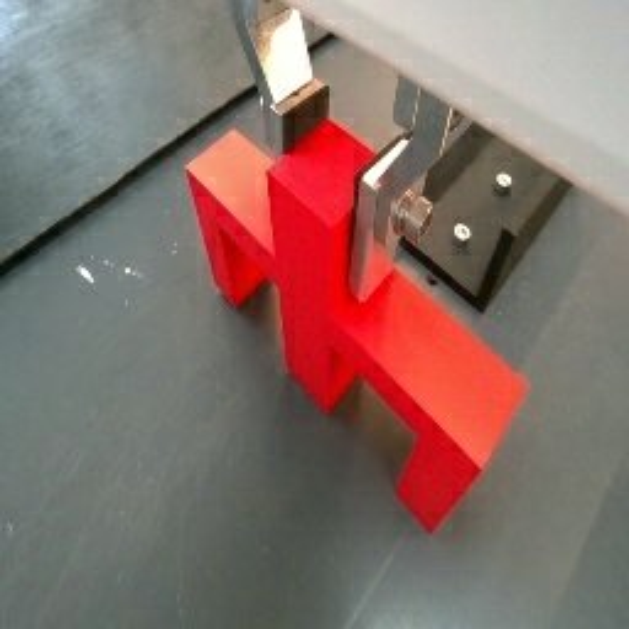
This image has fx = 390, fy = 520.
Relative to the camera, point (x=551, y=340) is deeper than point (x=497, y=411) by 8 centimeters.
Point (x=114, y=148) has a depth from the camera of 28 centimeters.
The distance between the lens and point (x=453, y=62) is 7 centimeters.
